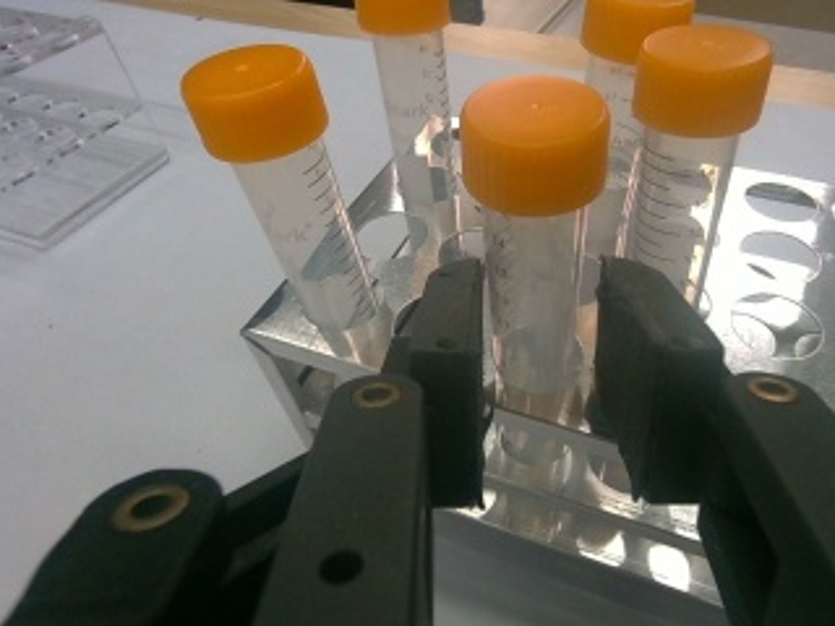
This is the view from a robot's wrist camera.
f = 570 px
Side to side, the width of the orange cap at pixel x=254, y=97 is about 1.9 centimeters.
